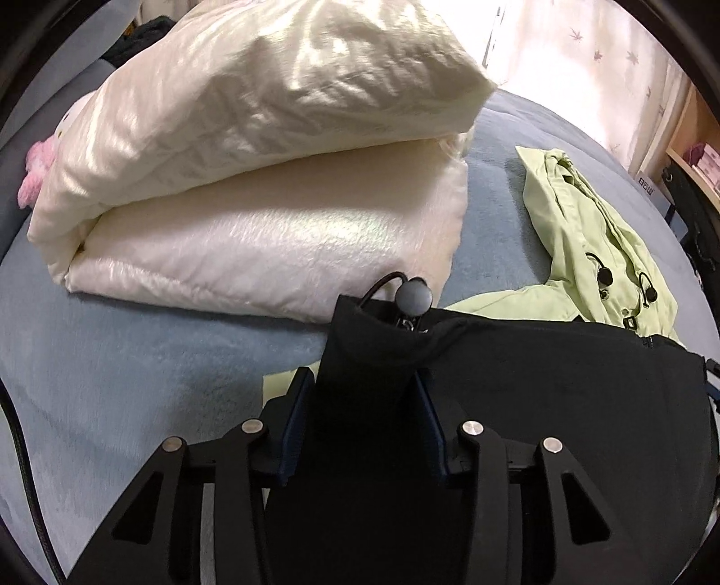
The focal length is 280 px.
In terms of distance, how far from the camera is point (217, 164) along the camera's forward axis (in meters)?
0.08

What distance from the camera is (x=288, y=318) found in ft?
0.50

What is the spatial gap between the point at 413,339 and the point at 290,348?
7.5 cm

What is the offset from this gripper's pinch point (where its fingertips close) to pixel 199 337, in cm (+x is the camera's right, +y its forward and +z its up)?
(-9.0, 0.8, 1.7)

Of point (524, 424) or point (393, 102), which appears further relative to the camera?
point (524, 424)

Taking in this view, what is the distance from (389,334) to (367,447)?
46 mm

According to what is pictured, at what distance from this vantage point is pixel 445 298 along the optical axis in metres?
0.17

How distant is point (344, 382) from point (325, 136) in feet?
0.29

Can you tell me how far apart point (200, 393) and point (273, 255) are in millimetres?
83

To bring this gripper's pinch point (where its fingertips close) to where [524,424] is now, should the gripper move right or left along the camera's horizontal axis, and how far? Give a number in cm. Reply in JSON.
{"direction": "right", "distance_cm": 7.9}

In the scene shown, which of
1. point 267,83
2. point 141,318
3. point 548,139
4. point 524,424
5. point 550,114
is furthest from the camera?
point 550,114

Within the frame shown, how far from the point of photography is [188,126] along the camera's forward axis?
6.1cm

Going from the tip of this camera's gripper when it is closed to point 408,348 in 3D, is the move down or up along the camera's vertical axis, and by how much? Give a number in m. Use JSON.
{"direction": "up", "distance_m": 0.020}

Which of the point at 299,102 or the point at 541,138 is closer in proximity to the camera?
the point at 299,102

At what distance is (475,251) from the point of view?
0.19m

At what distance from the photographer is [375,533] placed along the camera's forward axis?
82 mm

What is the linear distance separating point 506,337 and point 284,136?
0.435 feet

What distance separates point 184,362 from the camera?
5.16 inches

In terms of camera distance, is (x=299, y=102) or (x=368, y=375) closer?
(x=299, y=102)

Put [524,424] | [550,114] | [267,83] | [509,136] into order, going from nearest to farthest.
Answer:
[267,83], [524,424], [509,136], [550,114]

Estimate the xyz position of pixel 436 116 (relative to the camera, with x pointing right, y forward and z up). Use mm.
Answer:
(29, 84, 72)

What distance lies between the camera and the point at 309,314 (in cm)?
13.0

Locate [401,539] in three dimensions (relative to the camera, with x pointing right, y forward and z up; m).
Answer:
(0.017, 0.079, -0.091)

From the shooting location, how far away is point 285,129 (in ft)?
0.25

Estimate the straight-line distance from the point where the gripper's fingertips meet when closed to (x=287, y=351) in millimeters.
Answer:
40

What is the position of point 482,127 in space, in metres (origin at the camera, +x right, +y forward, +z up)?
(0.176, 0.307, 0.254)

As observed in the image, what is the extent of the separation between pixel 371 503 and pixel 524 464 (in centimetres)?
6.2
